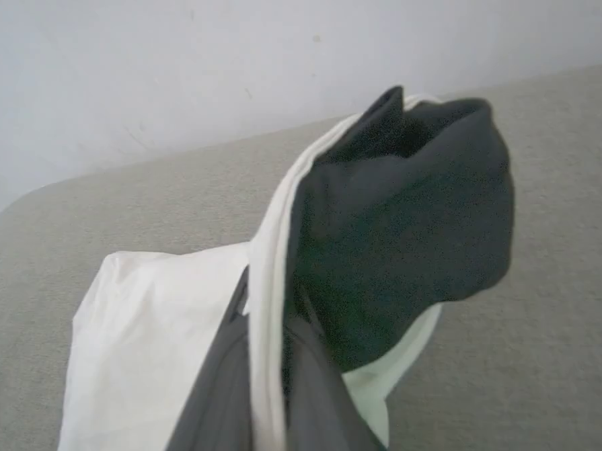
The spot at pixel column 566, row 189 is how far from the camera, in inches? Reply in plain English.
Looking through the camera, the spot at pixel column 566, row 189 is about 8.9 inches away.
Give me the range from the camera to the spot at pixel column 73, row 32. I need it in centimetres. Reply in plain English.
From the viewpoint of this photo, the spot at pixel column 73, row 32 is 46.0 centimetres away.
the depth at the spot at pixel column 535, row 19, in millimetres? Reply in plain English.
The estimated depth of the spot at pixel column 535, row 19 from the camera is 398 millimetres.
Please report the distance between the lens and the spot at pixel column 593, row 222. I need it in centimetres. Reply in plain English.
In this image, the depth of the spot at pixel column 593, row 222 is roughly 20.4 centimetres.
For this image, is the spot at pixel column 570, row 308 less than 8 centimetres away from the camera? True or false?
False.
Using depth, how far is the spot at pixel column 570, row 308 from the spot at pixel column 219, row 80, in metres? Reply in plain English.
The real-world distance between the spot at pixel column 570, row 308 and the spot at pixel column 219, row 80 is approximately 0.499 metres.
